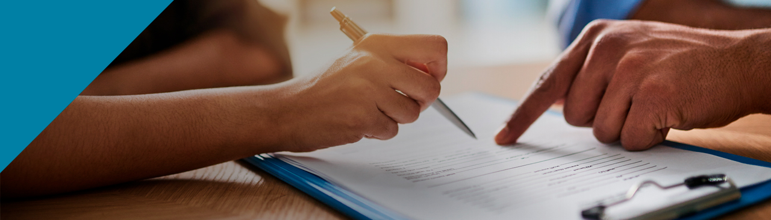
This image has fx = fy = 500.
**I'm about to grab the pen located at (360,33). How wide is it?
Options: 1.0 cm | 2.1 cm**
1.0 cm

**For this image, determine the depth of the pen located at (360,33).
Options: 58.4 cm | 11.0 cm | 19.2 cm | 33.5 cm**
33.5 cm

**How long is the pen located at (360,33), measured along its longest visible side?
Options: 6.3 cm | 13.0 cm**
13.0 cm

